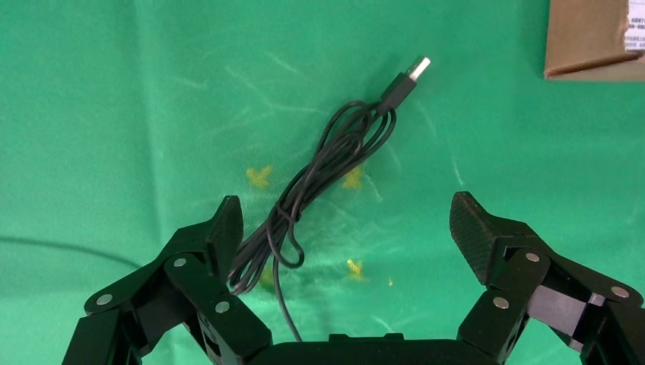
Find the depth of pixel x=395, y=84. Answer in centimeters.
18.2
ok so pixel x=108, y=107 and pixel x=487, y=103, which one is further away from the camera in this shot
pixel x=487, y=103
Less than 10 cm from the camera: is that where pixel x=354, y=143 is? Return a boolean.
False
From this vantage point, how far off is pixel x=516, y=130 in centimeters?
21.1
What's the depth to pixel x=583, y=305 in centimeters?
9.0
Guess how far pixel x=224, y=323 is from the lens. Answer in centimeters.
7.6
